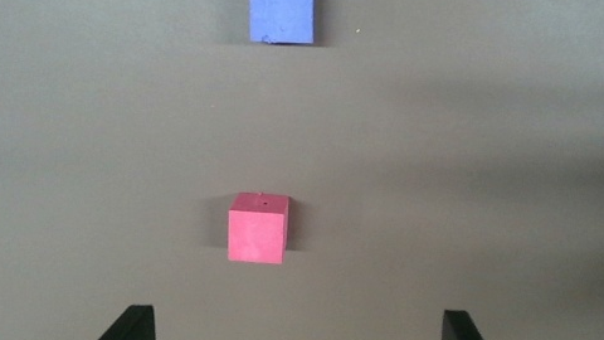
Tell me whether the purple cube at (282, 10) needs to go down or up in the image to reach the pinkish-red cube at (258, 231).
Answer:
down
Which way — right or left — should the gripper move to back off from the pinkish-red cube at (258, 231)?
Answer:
right
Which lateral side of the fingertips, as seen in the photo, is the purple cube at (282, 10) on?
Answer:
left
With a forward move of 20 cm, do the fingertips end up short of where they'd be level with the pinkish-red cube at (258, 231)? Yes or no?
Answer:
yes
